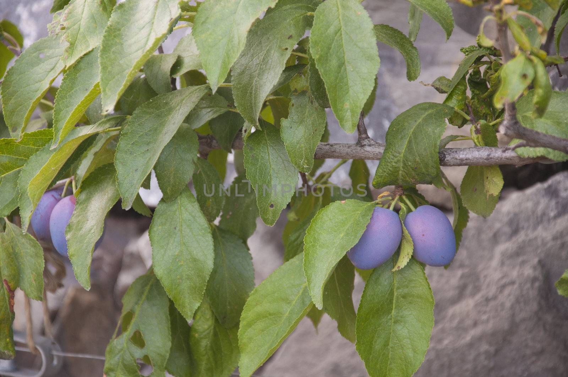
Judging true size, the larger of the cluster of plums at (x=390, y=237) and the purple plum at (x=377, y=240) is the cluster of plums.
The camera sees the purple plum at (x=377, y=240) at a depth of 18 inches.
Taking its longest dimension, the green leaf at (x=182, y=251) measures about 3 inches.
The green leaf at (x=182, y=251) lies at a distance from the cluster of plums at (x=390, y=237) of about 5 inches.
